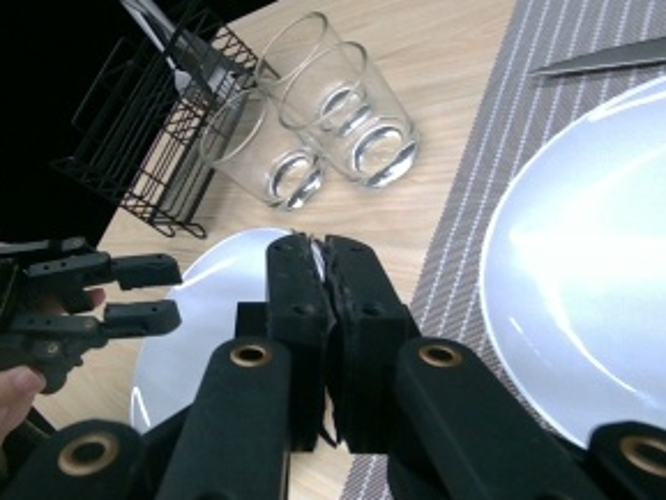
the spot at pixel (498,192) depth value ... 31.9 cm
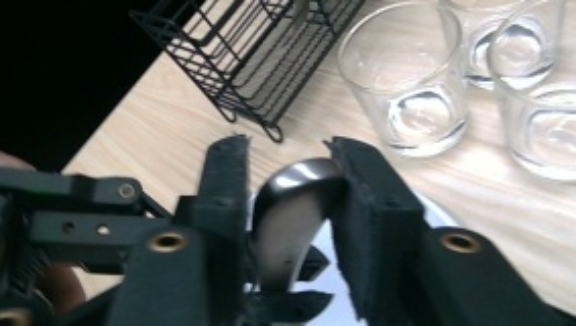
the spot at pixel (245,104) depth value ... 34.6 cm
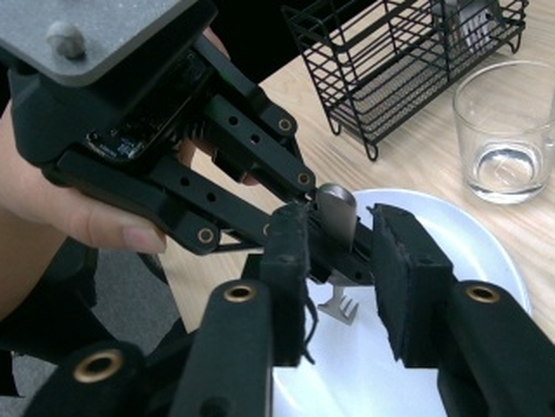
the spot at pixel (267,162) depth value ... 14.5 cm
